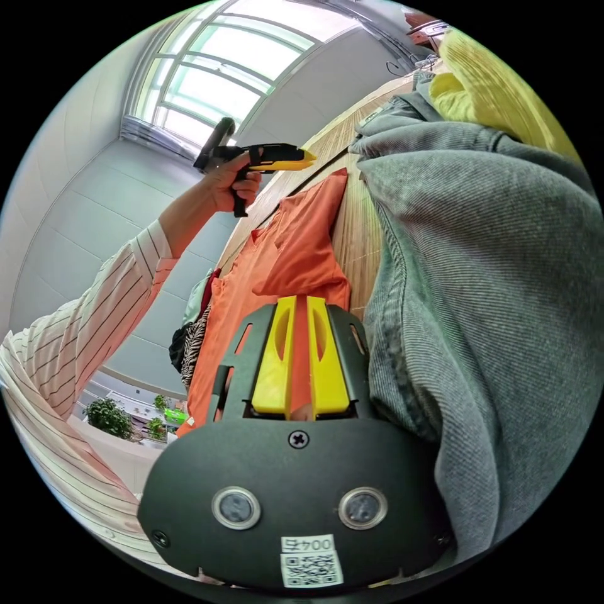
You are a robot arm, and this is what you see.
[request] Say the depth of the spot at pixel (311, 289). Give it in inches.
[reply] 8.6 in
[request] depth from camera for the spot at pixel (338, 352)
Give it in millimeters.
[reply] 80 mm
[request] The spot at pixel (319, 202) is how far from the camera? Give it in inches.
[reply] 10.6 in
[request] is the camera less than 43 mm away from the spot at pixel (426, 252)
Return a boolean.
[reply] False
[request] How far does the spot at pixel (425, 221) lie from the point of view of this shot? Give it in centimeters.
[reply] 6.5 cm
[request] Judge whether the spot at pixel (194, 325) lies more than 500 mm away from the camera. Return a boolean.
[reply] True
